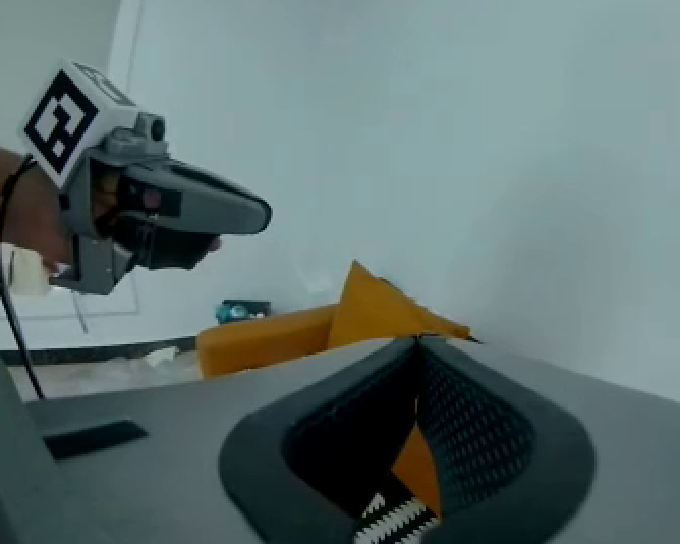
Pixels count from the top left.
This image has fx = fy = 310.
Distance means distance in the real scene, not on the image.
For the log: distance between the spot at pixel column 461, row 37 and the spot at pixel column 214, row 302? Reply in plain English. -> The vector from the spot at pixel column 461, row 37 to the spot at pixel column 214, row 302 has a length of 1.72 m.
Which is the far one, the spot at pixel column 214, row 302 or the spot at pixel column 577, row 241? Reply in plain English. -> Between the spot at pixel column 214, row 302 and the spot at pixel column 577, row 241, the greater distance from the camera belongs to the spot at pixel column 214, row 302.
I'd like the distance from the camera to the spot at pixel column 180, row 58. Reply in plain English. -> The camera sees the spot at pixel column 180, row 58 at a depth of 1.24 m.
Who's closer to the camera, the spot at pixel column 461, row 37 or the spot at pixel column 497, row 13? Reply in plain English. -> Between the spot at pixel column 461, row 37 and the spot at pixel column 497, row 13, the lens is nearest to the spot at pixel column 497, row 13.
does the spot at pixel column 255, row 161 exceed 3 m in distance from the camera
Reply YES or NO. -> NO.
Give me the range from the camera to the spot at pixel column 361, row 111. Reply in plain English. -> In this image, the depth of the spot at pixel column 361, row 111 is roughly 1.26 m.
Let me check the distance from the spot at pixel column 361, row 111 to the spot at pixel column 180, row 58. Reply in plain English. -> Measured point to point, the spot at pixel column 361, row 111 and the spot at pixel column 180, row 58 are 0.95 m apart.
